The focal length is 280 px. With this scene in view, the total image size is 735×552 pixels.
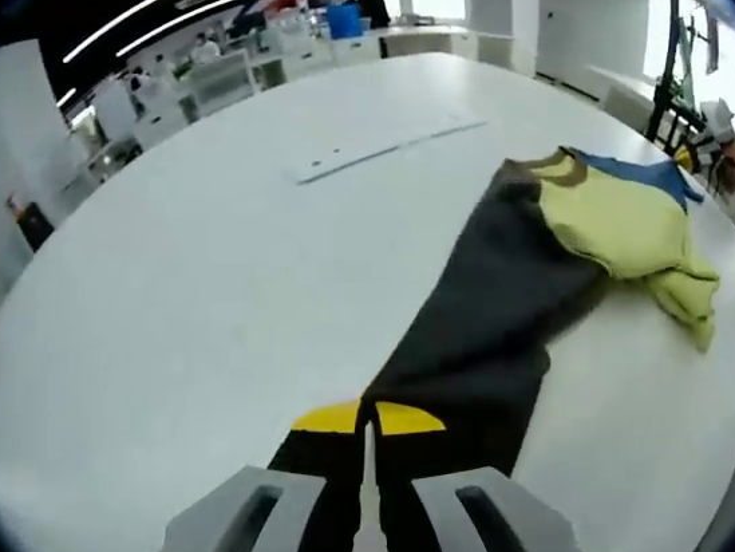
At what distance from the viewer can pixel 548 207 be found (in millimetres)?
215

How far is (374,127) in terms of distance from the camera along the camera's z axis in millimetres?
365

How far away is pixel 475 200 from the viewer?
24.6 cm

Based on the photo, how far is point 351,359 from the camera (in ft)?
0.561

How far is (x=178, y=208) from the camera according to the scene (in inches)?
12.45

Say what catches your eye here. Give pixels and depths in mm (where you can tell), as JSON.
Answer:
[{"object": "white table", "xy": [194, 315], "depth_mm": 206}, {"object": "pale template strip", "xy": [387, 146], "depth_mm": 323}, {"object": "garment", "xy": [623, 224]}, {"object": "dark grey sleeve", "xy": [494, 320], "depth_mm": 159}]

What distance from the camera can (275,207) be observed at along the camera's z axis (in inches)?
10.89

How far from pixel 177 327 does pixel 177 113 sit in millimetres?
1990

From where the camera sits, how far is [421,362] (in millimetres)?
151

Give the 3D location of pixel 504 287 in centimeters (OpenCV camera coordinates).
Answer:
(9.0, 0.7, 17.3)

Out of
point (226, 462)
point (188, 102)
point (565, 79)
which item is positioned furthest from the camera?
point (565, 79)

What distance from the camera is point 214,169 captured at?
36.4 cm

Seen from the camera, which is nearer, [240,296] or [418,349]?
[418,349]

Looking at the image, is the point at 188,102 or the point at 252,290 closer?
the point at 252,290

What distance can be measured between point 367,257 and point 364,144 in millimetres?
192

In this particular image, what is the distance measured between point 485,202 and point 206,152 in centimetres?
46.8

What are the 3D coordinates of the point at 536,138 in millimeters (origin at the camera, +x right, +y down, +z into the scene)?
(240, -197, 320)

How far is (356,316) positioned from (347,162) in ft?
0.653
